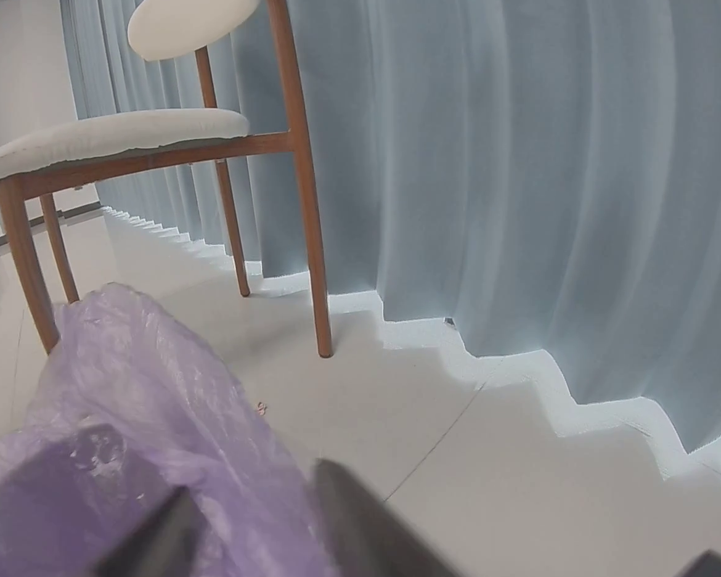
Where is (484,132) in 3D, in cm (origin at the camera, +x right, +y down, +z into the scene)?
(19.1, -22.5, 45.9)

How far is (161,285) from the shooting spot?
0.918 meters

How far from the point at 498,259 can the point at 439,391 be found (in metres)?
0.234

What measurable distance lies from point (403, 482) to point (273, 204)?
2.264 ft

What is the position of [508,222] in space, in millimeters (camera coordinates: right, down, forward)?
(216, -94, 465)

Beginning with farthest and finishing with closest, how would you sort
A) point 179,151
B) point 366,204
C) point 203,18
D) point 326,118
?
point 366,204 → point 326,118 → point 203,18 → point 179,151

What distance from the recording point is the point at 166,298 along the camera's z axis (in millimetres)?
834

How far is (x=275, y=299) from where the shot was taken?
831mm

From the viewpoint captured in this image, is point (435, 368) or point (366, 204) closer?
point (435, 368)

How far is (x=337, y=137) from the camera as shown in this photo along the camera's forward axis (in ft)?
2.164

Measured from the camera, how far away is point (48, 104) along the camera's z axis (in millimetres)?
2060

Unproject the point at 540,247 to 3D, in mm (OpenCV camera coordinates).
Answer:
(282, -65, 494)

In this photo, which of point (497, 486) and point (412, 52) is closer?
point (497, 486)

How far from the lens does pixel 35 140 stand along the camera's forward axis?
182 mm

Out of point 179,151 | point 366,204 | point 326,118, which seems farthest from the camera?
point 366,204

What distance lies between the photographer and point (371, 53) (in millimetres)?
582

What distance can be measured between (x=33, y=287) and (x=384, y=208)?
0.565 meters

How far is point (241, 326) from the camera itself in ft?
2.320

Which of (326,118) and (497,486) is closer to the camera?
(497,486)

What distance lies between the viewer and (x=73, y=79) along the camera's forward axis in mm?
2028

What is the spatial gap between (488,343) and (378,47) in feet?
1.711

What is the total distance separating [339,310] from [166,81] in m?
1.047

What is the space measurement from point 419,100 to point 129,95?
1.576 m
